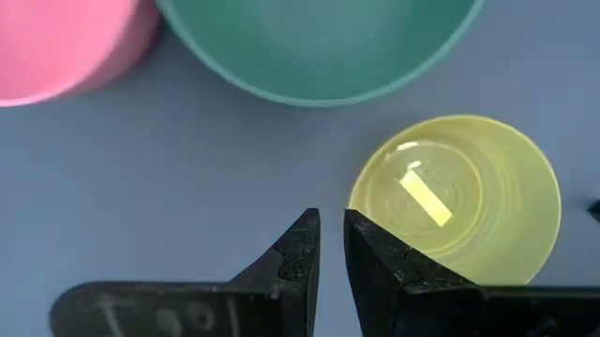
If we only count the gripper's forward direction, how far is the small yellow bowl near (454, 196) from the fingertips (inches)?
4.2 in forward.
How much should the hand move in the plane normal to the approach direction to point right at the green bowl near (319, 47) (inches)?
In the gripper's own frame, pointing the fingers straight at the green bowl near (319, 47) calls for a shift of 0.1 in to the right and 2.4 in up.
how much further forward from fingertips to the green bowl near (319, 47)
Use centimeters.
Still 12.9 cm.
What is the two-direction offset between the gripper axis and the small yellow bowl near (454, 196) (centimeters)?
It's 10.4 cm to the right and 4.2 cm down in the gripper's frame.
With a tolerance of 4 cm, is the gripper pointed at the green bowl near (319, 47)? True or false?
false
